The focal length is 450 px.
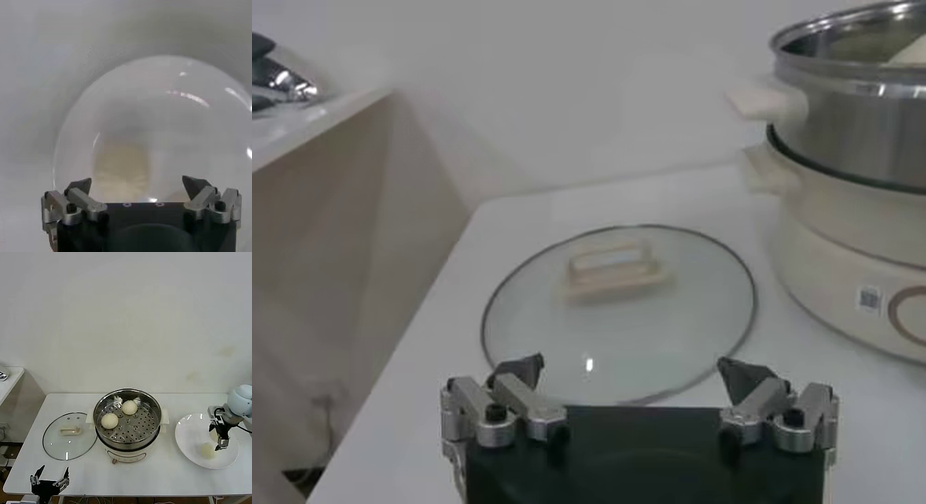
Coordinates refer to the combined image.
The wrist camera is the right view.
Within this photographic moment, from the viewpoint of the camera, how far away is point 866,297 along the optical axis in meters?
0.322

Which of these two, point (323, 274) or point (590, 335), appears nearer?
point (590, 335)

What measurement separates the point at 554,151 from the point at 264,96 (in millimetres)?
378

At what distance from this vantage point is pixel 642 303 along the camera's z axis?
45.2 centimetres

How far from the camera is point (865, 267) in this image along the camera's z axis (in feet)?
1.031

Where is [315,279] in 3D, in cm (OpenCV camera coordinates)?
(-51.6, 5.1, 88.0)

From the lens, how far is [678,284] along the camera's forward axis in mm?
467

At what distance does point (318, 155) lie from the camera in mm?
741

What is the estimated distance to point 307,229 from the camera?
2.692 ft

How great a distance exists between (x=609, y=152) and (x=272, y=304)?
73.8cm

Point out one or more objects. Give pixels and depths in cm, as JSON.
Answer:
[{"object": "steamer", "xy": [922, 207], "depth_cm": 26.1}, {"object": "cover", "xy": [620, 314], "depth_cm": 44.5}]

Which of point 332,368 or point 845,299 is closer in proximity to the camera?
point 845,299

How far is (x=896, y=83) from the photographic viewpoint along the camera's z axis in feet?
0.787

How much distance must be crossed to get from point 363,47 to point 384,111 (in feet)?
0.295

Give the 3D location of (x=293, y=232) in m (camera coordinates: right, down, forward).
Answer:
(-0.522, -0.035, 0.826)

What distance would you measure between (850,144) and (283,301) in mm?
1014

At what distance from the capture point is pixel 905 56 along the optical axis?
0.378m

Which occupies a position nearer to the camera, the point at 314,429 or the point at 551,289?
the point at 551,289
